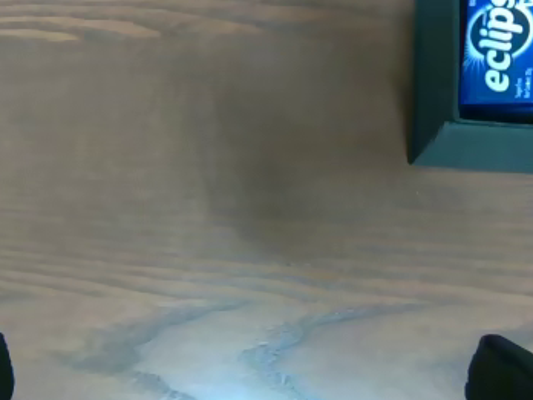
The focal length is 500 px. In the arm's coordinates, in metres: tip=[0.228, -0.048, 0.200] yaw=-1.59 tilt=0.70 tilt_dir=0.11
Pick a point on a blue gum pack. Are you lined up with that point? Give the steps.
Blue gum pack: pixel (503, 39)
Spot straight below the gripper: (269, 324)
Error right in the picture ~ 0.119 m
Error up in the picture ~ 0.139 m
Picture right, in the arm's axes = (cos(yaw), sin(yaw)) = (cos(-1.59), sin(-1.59)) = (-0.019, -1.000)
Picture up, in the arm's axes = (-sin(yaw), cos(yaw)) = (1.000, -0.019)
Move = error right * picture right + error up * picture up = 0.119 * (-0.019, -1.000) + 0.139 * (1.000, -0.019) = (0.137, -0.122) m
Goal = tip + move = (0.228, -0.048) + (0.137, -0.122) = (0.365, -0.170) m
Length of the move = sqrt(0.137**2 + (-0.122)**2) = 0.183 m
Lined up (within 0.02 m)? 0.183 >= 0.02, so no
